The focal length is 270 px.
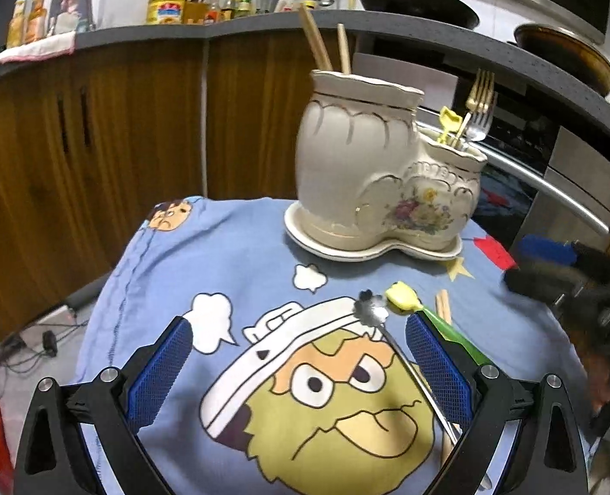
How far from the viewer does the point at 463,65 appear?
362 mm

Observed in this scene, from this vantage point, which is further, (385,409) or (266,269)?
(266,269)

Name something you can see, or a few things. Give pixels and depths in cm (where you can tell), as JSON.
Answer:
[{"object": "metal handle", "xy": [557, 193]}, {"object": "blue cartoon cloth", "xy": [196, 269], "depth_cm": 19.3}, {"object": "cream ceramic utensil holder", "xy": [381, 173], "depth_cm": 16.5}, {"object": "metal spoon", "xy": [370, 309], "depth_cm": 19.2}]

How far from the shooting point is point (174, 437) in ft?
0.325

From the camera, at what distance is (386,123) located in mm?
150

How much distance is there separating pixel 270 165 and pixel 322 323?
21.33 inches

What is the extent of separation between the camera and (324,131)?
16.1 centimetres

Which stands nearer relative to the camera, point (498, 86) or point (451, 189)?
point (451, 189)

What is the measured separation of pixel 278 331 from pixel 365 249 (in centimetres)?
10.1

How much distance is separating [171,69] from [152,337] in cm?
72.4

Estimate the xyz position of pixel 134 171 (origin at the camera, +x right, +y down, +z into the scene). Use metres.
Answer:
(-0.476, -0.212, 0.611)

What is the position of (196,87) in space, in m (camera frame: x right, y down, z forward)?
(-0.321, -0.475, 0.637)

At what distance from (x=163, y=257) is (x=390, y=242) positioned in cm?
19.3

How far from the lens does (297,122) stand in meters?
0.540

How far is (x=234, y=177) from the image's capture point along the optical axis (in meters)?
0.751

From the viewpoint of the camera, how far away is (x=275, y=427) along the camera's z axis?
11.6 cm

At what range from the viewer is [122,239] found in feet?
2.208

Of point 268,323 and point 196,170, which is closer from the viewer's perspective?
point 268,323
